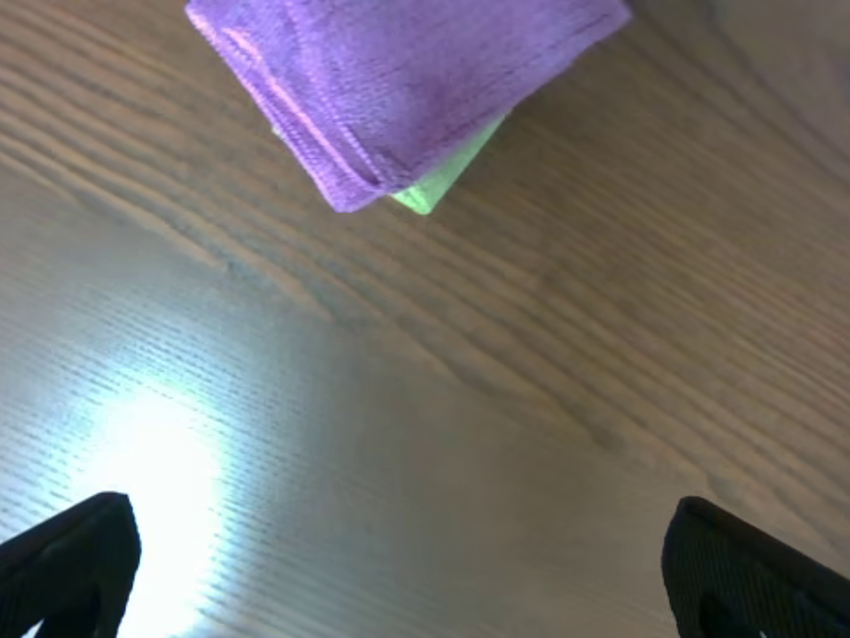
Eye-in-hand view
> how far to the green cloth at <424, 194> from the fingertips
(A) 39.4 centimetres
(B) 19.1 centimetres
(B) 19.1 centimetres
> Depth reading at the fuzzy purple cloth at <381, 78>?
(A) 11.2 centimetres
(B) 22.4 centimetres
(B) 22.4 centimetres
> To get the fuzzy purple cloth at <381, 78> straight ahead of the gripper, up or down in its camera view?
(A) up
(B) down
(A) up
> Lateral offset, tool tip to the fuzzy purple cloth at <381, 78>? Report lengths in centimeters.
left 0.5 centimetres
